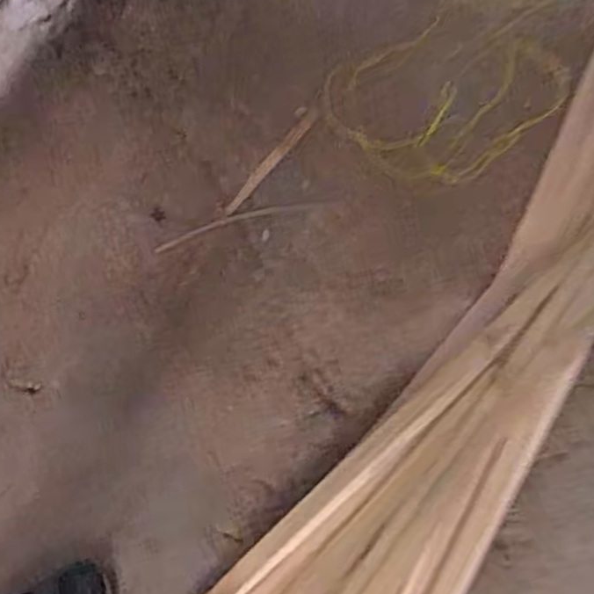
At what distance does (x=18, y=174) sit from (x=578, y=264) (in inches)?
31.61

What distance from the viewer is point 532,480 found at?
87.9 centimetres

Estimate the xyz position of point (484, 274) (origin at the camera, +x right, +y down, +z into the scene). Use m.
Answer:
(0.259, -0.032, 0.949)

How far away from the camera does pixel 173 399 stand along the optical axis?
2.995ft

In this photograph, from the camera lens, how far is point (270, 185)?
98.5 cm

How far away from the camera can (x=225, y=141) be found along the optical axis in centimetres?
103.2

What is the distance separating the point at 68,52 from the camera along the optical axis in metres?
1.057

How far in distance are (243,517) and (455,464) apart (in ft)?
0.898

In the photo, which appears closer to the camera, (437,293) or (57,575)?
(57,575)

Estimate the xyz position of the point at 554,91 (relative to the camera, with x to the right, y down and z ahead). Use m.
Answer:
(0.386, -0.310, 1.033)

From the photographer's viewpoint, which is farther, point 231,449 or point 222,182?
point 222,182

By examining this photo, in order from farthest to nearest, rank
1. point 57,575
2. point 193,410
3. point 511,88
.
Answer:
point 511,88 > point 193,410 > point 57,575

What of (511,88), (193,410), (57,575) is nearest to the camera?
(57,575)

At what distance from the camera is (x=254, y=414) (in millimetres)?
906

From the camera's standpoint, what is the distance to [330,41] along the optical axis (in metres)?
1.075

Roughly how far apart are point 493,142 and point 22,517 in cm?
85.7

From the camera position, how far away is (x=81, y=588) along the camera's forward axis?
2.635 feet

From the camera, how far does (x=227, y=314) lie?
0.945 m

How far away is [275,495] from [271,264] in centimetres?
31.8

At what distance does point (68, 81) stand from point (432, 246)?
0.634m

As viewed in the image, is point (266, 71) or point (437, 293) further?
point (266, 71)

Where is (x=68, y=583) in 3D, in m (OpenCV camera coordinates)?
(-0.280, 0.350, 0.802)

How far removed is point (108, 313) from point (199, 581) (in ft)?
1.245
